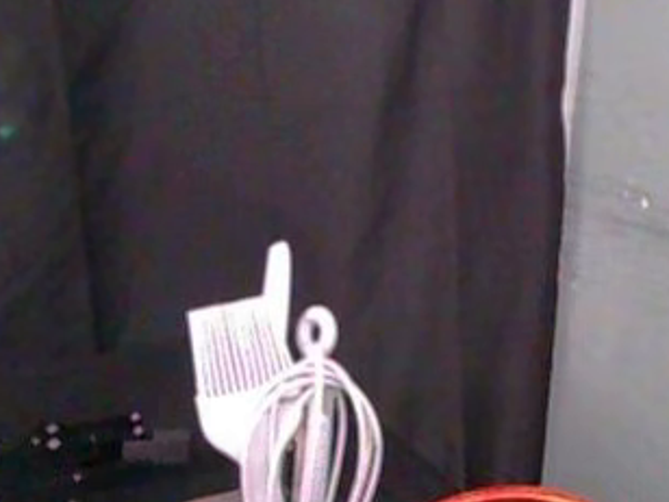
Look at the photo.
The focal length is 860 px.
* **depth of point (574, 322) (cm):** 94.4
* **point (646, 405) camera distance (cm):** 86.0
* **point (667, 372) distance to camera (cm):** 82.9
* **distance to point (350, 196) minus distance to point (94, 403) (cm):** 12.2
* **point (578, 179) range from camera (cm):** 91.4
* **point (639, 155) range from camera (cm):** 83.4
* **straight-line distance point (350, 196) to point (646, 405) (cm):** 38.1
